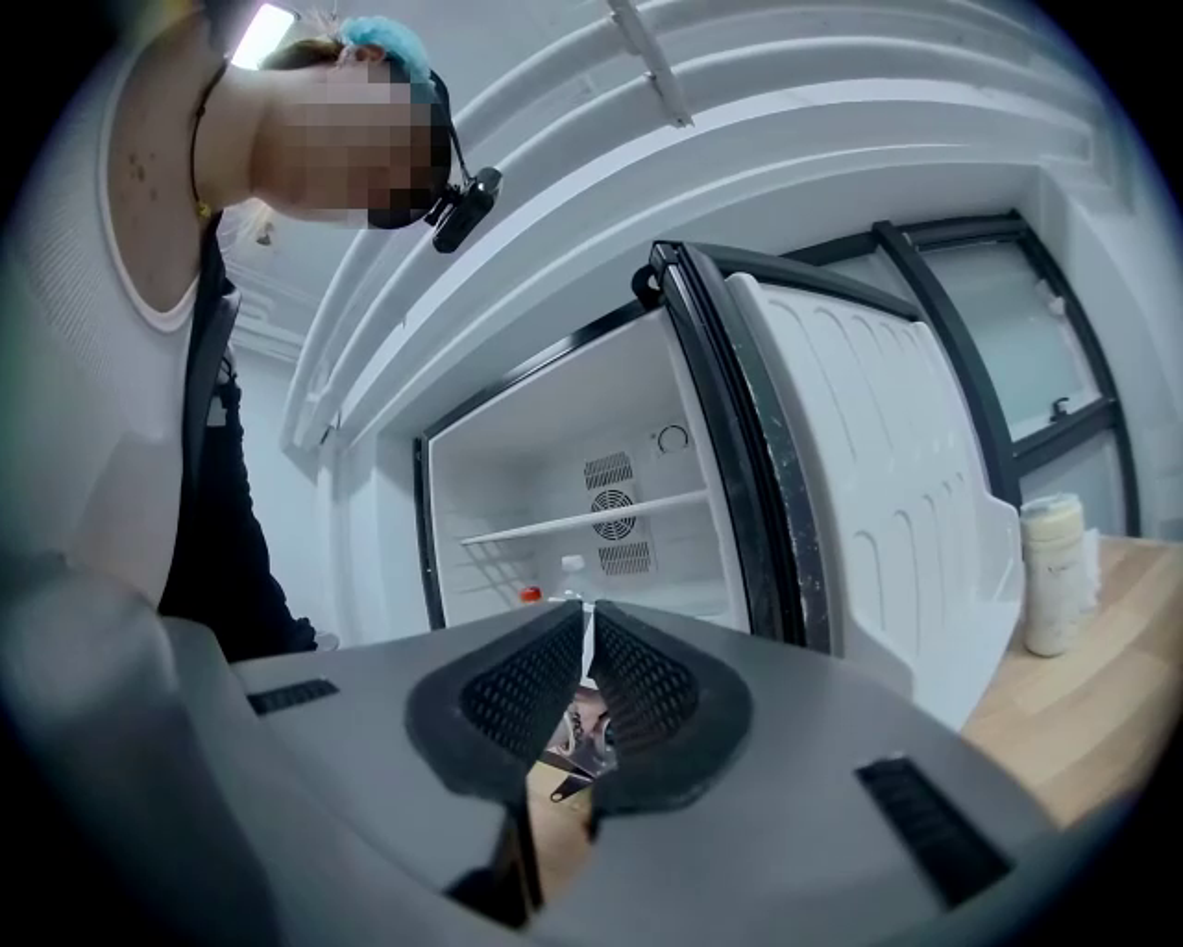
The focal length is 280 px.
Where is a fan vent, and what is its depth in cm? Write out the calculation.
Pixel: (614, 468)
Endpoints: (587, 477), (629, 464)
Span in the image = √((629 - 587)² + (477 - 464)²) = 44 px
True span ≈ 7.6 cm
Distance from the camera = focal length · true span / span in the image = 280 · 7.6 / 44 = 48.4 cm
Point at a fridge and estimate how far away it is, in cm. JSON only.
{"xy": [749, 452], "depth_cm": 13.9}
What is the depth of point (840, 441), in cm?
15.1
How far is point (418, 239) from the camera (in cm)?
69.3
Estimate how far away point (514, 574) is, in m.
0.446
